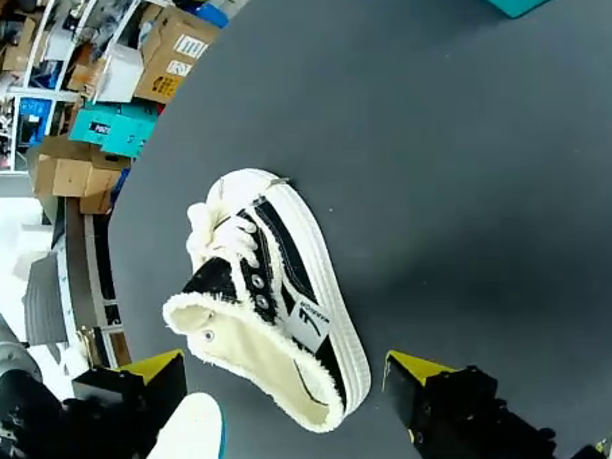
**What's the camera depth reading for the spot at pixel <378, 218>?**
~22.9cm

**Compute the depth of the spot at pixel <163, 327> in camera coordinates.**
~44.8cm

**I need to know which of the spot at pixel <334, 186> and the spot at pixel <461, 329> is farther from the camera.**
the spot at pixel <334, 186>

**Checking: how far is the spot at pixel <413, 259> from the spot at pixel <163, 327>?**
~44.5cm

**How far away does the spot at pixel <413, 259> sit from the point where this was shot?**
~20.9cm

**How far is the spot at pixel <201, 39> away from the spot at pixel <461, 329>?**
~159.3cm

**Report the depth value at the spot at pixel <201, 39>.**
~116.5cm

